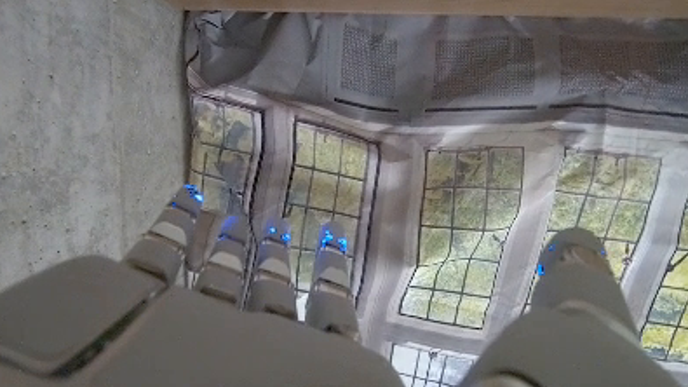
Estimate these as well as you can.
What's nearer the camera in this picture, the point at column 488, row 93 or the point at column 16, row 138?
=> the point at column 16, row 138
How far is the point at column 514, row 244 from me, looking through this camera? Use cm. Round it.
=> ~73 cm
What is the distance between the camera and the point at column 505, row 185? Use cm. Round it.
=> ~70 cm
Please report the distance between the lens and the point at column 640, row 149. Use cm. Round it.
=> ~69 cm
camera to the point at column 464, row 4 distance pls
Use cm. Round it.
=> ~67 cm
